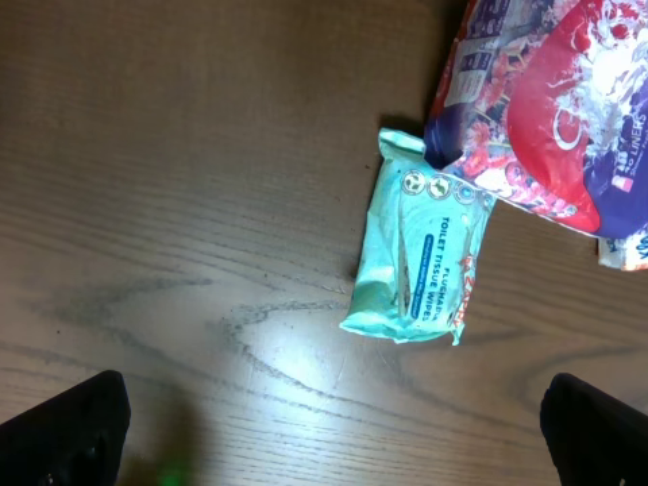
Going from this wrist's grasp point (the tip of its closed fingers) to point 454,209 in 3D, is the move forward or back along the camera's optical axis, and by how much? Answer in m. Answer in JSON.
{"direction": "forward", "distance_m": 0.150}

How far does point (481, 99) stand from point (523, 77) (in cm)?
2.1

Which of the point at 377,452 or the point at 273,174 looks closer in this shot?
the point at 273,174

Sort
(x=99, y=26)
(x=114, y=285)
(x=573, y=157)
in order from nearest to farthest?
(x=573, y=157) → (x=99, y=26) → (x=114, y=285)

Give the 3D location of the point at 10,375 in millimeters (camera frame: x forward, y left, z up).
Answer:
(297, 211, -90)

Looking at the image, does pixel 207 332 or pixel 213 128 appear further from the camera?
pixel 207 332

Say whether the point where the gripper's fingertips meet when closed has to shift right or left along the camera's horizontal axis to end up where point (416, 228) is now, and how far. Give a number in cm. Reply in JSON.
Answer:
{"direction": "right", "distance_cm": 5.1}

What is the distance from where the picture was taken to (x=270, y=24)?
24.8 cm

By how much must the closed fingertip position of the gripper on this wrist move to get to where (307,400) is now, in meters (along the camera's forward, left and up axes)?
(0.215, 0.013, -0.077)

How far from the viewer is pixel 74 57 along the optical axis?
24.8 cm

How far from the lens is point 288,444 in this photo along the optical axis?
1.044 feet

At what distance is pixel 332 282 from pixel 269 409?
0.344 feet

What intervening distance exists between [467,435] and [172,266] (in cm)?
24.4

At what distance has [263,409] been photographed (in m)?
0.310

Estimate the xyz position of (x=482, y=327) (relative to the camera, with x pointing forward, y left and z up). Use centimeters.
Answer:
(30.0, -10.9, -5.8)

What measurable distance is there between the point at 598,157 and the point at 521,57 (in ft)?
0.197

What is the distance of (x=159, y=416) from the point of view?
309mm

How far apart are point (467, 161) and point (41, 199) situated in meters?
0.247

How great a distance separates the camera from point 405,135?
250mm

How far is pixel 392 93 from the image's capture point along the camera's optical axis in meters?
0.259

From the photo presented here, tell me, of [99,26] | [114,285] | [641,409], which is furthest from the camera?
[641,409]

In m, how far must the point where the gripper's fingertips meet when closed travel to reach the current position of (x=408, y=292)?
0.163

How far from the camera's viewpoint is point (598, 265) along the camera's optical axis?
0.291m

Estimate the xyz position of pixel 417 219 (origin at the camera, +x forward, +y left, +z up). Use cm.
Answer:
(24.7, -5.3, 1.3)

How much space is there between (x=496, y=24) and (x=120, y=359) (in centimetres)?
29.7

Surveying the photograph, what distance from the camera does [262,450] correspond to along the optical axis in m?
0.319
